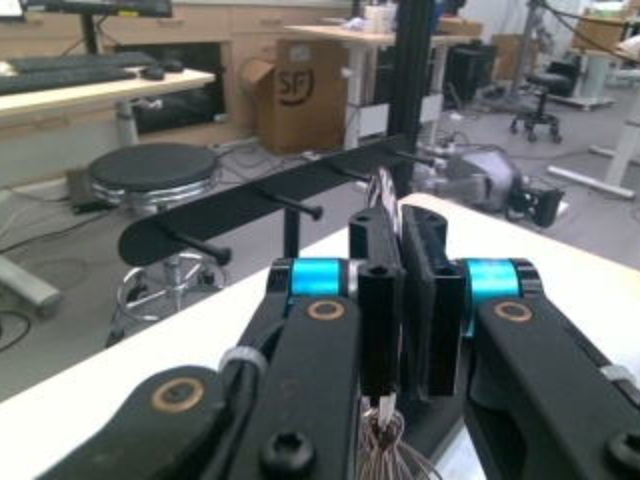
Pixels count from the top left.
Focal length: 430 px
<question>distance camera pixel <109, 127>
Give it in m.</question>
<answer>Roughly 1.71m.</answer>
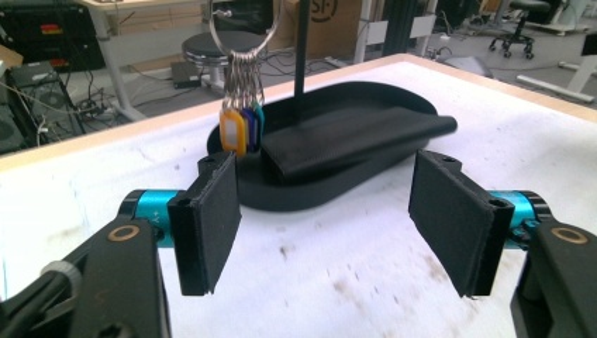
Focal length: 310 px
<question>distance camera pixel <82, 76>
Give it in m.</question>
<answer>Roughly 2.17m.</answer>
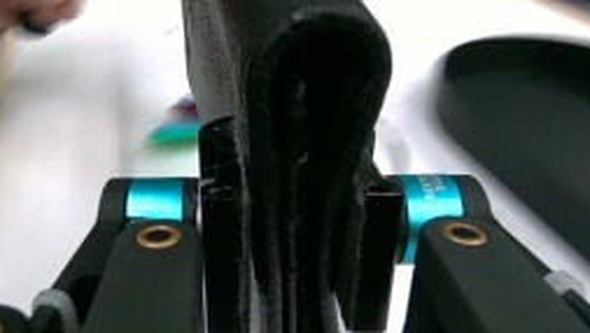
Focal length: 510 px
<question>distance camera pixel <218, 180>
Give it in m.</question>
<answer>Roughly 0.08m.</answer>
